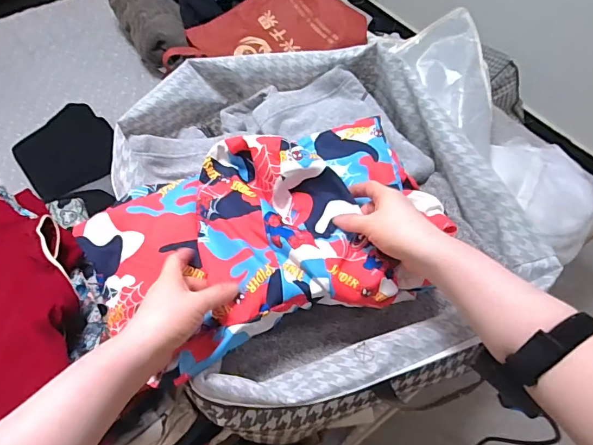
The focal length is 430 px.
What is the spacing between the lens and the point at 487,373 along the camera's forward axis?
0.405 metres

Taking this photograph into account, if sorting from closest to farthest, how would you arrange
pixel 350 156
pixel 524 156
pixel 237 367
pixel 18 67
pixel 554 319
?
pixel 554 319 → pixel 237 367 → pixel 350 156 → pixel 524 156 → pixel 18 67

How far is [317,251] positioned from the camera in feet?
1.552

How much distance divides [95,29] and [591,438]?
1691 mm

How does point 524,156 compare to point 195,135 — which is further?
point 524,156

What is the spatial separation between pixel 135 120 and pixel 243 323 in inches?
13.47

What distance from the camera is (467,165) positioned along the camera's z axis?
0.575 m

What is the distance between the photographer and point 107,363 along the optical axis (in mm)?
334

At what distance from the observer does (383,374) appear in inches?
17.85

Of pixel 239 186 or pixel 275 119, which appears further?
pixel 275 119

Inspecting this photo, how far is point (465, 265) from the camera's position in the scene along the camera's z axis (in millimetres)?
391

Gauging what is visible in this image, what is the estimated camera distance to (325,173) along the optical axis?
531mm

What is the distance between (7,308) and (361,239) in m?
0.435

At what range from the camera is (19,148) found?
125.5cm

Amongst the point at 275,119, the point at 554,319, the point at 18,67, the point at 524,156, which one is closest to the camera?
the point at 554,319

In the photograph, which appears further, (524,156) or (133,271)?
(524,156)

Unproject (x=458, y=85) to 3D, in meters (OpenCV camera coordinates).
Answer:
(0.381, -0.322, 1.063)

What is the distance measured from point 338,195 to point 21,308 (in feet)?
1.314

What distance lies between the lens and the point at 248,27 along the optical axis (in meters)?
1.214

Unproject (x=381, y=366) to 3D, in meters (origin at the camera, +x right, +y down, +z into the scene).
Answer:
(0.089, 0.152, 0.455)

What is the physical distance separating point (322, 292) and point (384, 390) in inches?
5.24

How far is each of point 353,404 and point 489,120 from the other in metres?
0.849

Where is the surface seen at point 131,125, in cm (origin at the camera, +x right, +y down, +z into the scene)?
(-23.2, -13.6, 60.5)
